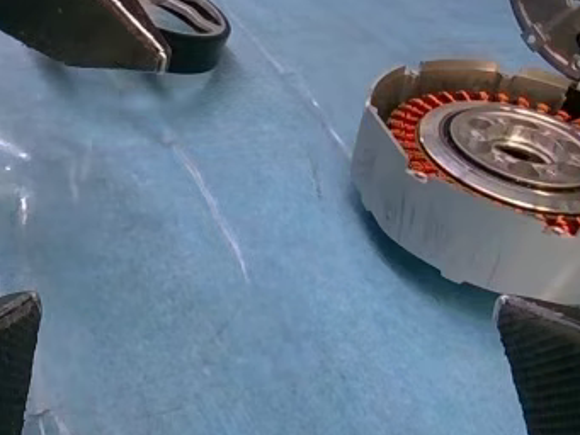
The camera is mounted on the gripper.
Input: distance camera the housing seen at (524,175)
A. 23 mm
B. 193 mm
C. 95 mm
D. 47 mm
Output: B.
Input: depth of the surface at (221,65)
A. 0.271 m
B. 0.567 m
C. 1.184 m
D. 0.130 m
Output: A.
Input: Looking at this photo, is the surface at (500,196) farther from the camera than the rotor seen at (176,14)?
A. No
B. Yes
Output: A.
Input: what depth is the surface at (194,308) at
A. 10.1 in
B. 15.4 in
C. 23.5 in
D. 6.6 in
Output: D.
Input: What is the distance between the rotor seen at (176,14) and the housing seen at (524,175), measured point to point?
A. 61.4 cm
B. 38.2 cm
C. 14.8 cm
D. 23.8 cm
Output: C.
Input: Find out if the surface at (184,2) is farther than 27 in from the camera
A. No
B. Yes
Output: A.
